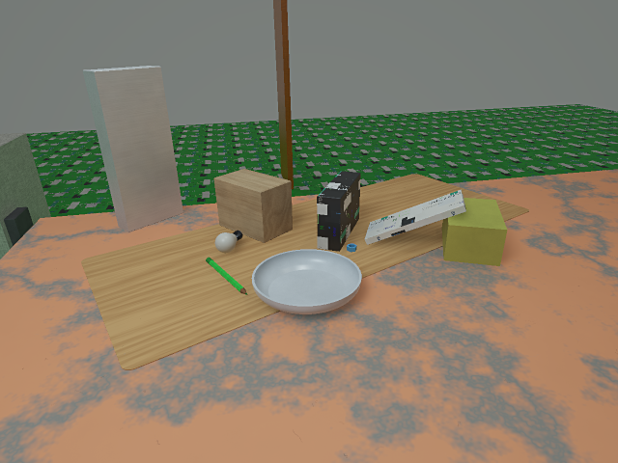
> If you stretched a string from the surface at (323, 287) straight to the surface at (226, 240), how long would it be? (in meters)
0.160 m
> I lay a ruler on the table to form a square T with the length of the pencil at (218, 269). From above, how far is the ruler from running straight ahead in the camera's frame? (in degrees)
53 deg
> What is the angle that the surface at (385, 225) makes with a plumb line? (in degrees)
64 deg
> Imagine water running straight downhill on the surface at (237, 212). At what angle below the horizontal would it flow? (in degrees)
90 deg
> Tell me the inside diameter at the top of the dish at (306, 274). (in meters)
0.123 m
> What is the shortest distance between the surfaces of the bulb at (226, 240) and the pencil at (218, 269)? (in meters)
0.019 m
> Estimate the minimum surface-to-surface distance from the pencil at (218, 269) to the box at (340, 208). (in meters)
0.136 m
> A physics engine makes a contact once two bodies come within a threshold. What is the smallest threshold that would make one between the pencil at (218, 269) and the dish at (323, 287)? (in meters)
0.012 m
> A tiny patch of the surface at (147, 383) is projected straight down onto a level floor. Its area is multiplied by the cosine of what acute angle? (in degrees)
0 deg
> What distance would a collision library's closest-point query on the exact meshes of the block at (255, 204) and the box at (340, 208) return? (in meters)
0.057 m
